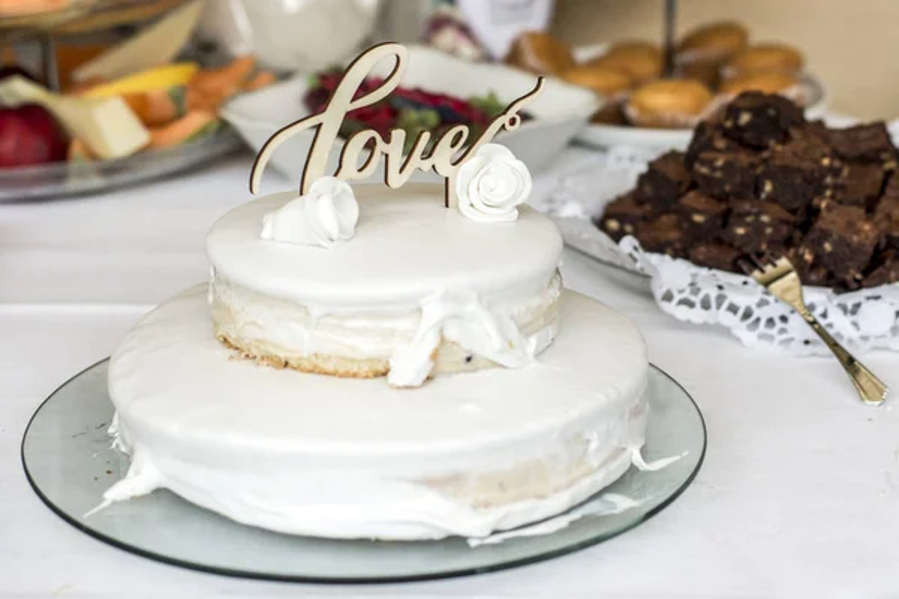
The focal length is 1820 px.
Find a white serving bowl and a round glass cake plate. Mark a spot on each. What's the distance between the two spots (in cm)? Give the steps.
White serving bowl: at (429, 77), depth ≈ 150.0 cm
Round glass cake plate: at (262, 553), depth ≈ 79.5 cm
Difference across the image ≈ 30.2 cm
Depth difference = 150.0 − 79.5 = 70.5 cm
Straight-line distance = √(difference across the image² + depth difference²) = √(30.2² + 70.5²) = 76.7 cm
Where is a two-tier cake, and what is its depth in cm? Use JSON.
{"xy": [381, 364], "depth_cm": 83.4}
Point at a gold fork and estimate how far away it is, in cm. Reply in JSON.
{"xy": [791, 295], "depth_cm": 103.0}
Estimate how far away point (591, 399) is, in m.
0.83
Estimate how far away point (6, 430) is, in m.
0.93
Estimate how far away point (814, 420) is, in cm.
94.9
